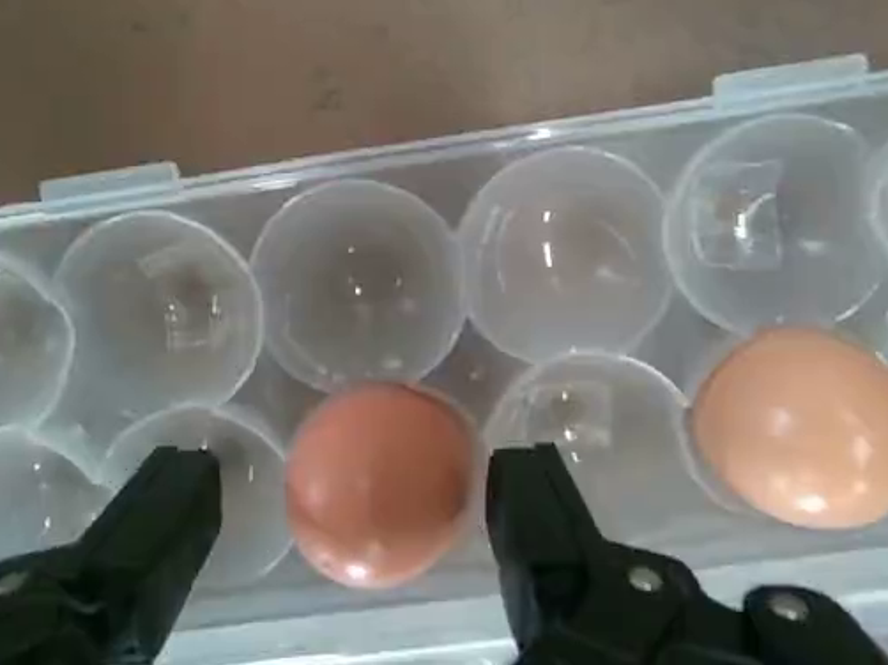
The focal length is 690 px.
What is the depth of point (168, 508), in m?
0.109
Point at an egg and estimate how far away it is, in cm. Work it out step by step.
Location: (807, 425)
Endpoints: (757, 507), (871, 355)
Size in the image = √((871 − 757)² + (507 − 355)²) = 190 px
Physical size ≈ 4.0 cm
Depth = focal length × physical size ÷ size in the image = 690 × 4.0 ÷ 190 = 14.5 cm
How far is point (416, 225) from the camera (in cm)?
15.6
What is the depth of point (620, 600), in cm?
8.6
